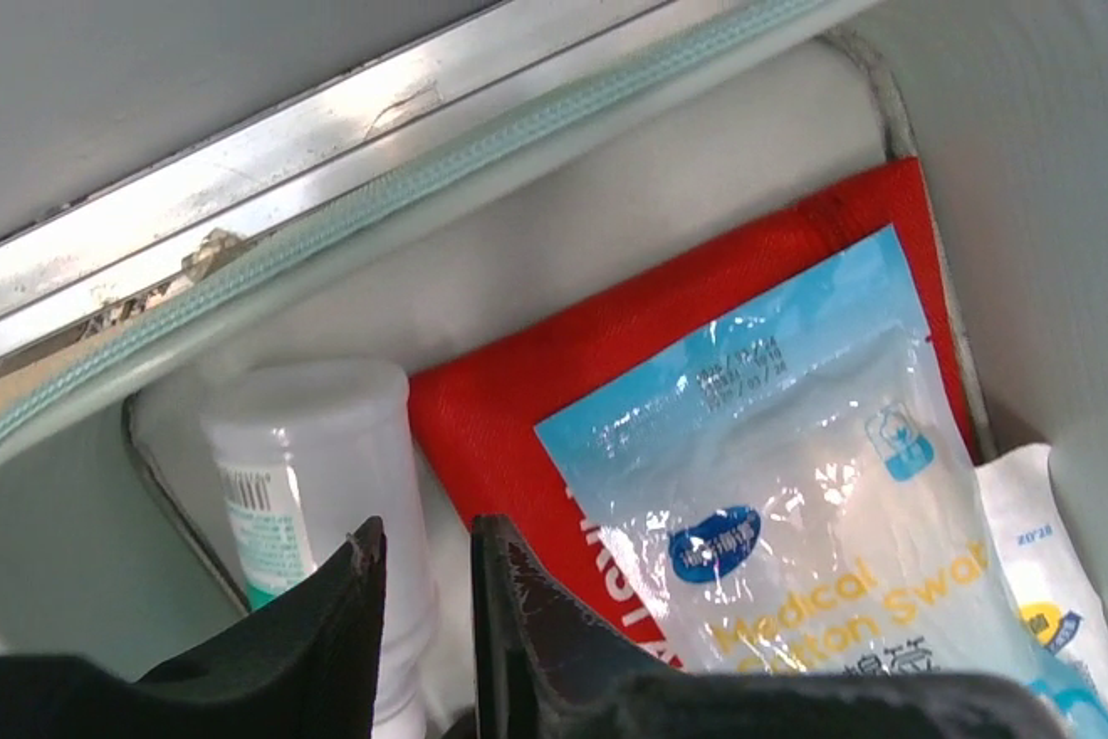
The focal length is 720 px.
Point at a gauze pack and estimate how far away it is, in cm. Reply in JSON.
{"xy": [763, 462], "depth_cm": 16.9}
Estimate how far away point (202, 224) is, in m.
0.196
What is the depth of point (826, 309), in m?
0.167
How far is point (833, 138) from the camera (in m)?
0.174
